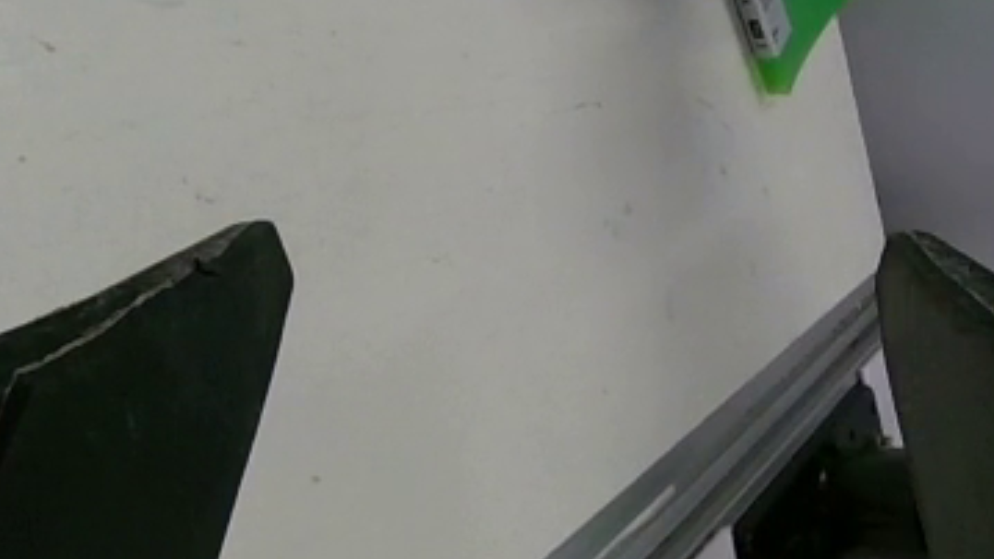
Along the gripper's pointing direction, the metal rail at (638, 532) lies ahead of the fingertips by 7.3 cm.
I need to move sideways to line up with the metal rail at (638, 532), and the move is 1.4 cm to the right.
